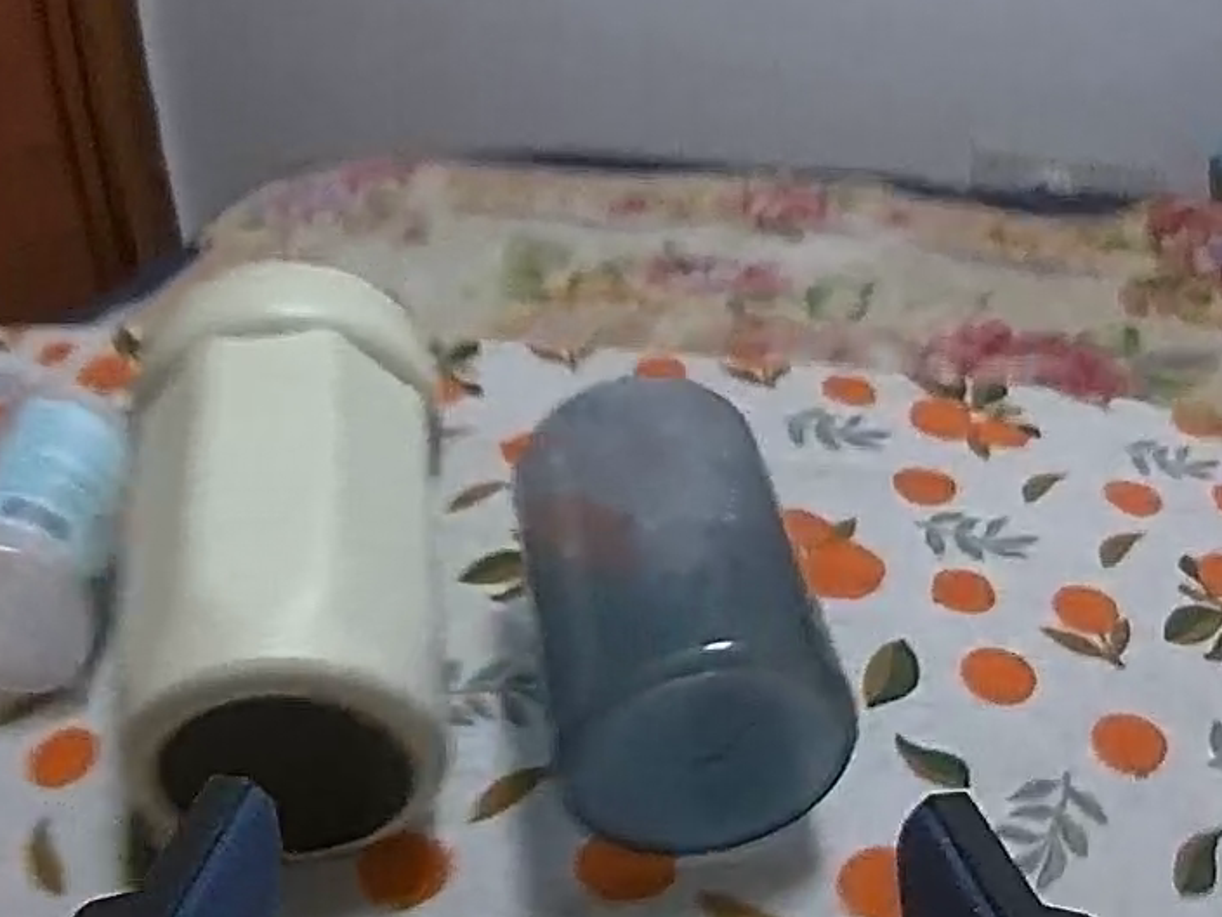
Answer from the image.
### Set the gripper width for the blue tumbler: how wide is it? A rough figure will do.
6cm.

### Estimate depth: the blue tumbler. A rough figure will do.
20cm.

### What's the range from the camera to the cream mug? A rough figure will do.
20cm.

